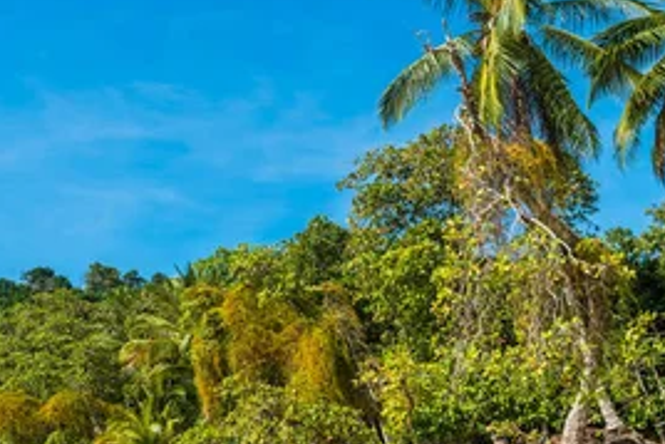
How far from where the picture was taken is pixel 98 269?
205ft

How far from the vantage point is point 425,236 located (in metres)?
24.6

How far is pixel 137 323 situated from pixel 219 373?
8064 mm

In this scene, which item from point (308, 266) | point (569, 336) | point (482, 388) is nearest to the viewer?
point (569, 336)

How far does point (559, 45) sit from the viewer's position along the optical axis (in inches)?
865

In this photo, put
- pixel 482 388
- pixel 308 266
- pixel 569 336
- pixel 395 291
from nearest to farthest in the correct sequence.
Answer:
pixel 569 336, pixel 482 388, pixel 395 291, pixel 308 266

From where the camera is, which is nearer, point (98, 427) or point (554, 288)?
point (554, 288)

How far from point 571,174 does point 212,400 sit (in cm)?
1106

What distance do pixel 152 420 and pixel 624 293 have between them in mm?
16000

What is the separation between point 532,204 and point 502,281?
81.6 inches

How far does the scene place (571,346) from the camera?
17.0m

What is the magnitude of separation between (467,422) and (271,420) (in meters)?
4.40

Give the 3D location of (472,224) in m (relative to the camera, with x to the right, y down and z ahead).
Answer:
(2.47, 0.07, 17.74)

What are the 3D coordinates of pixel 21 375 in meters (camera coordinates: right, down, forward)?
(-12.05, 5.94, 36.01)

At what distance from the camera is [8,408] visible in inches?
1295

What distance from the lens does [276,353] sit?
24152mm

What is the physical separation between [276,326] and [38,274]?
52.9m

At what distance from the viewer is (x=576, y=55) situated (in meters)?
22.0

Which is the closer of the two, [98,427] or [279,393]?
[279,393]

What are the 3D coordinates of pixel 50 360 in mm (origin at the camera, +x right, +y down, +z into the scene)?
(-10714, 5275, 35553)

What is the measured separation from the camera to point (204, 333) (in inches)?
1046

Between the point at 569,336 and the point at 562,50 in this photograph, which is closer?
the point at 569,336

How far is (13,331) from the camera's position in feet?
137
